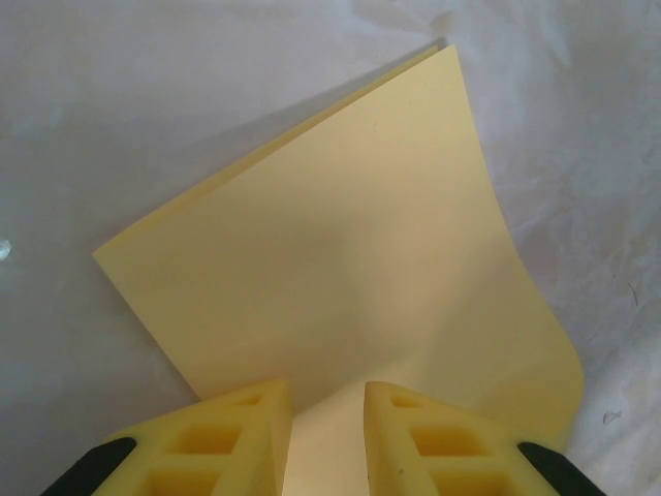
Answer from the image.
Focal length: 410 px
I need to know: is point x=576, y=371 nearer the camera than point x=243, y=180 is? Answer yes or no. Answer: no
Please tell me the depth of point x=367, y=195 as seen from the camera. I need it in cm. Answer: Point x=367, y=195 appears at a camera distance of 9.8 cm.
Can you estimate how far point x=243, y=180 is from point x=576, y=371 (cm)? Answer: As the crow flies, point x=576, y=371 to point x=243, y=180 is 14.4 cm.
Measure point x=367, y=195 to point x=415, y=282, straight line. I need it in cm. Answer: The segment joining point x=367, y=195 and point x=415, y=282 has a length of 2.8 cm.
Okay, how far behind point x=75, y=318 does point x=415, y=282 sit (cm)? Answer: Along the optical axis, point x=415, y=282 is offset behind point x=75, y=318 by 3.6 cm.
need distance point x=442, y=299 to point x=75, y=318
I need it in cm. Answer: The estimated distance from point x=75, y=318 to point x=442, y=299 is 8.9 cm.
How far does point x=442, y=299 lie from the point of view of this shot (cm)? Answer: Relative to the camera, point x=442, y=299 sits at a depth of 11.4 cm.
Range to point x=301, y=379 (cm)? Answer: Point x=301, y=379 sits 9.6 cm from the camera.
